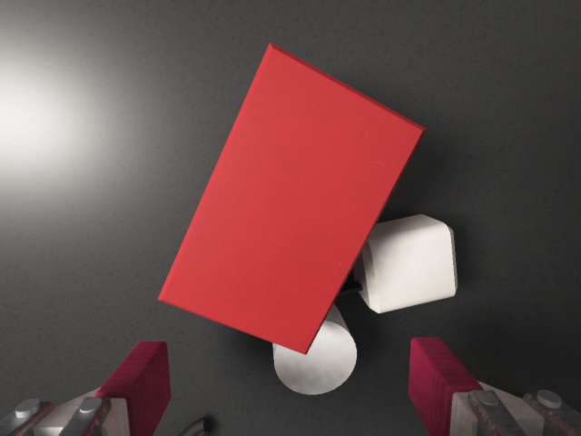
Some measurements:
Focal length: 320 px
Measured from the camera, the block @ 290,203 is 8.9 cm away.
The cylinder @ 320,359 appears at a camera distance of 12.4 cm.
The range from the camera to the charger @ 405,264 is 11.8 cm.
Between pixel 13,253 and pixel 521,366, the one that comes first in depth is pixel 13,253.
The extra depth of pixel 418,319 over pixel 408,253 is 3.4 cm.
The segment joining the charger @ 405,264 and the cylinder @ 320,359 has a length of 4.9 cm.
